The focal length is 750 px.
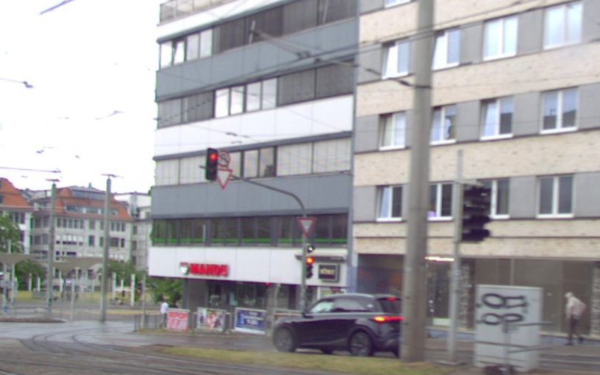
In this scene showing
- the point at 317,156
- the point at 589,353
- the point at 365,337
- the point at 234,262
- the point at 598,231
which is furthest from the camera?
the point at 234,262

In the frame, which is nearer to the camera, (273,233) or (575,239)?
(575,239)

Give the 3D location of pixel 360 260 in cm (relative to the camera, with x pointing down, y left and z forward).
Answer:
(289, -249, 3021)

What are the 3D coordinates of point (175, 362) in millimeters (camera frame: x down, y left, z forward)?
(3904, 2831, 17264)

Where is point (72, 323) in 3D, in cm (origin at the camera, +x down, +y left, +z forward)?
(1015, 1716, 5856)

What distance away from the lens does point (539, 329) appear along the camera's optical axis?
13.1 m

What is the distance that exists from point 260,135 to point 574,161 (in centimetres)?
1610

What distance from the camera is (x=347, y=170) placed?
31217mm

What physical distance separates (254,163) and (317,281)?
9710 millimetres

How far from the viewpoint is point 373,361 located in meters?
15.4

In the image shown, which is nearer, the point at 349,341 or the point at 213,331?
the point at 349,341

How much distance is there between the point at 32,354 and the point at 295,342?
278 inches

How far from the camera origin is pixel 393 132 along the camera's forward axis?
29.4 m

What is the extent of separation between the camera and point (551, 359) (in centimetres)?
1279

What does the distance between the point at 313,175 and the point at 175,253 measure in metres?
10.7

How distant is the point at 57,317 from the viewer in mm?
68547

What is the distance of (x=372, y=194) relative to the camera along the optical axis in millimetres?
29651

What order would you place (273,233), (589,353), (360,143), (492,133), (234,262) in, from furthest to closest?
(273,233)
(234,262)
(360,143)
(492,133)
(589,353)

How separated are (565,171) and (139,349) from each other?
14.2m

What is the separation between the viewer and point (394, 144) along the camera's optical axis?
96.5 feet

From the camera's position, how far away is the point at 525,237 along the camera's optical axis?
2464cm

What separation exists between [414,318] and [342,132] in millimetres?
17433

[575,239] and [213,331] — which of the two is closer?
[575,239]
